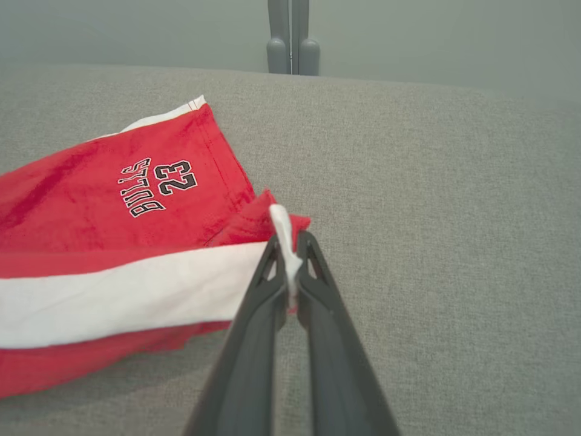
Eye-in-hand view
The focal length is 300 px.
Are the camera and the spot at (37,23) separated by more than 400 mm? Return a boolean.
true
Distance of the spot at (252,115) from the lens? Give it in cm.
31.4 cm
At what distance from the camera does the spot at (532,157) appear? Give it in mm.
294 mm
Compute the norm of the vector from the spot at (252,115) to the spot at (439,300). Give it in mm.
244 mm
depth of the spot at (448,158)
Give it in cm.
28.8 cm
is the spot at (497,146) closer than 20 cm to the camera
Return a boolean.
false
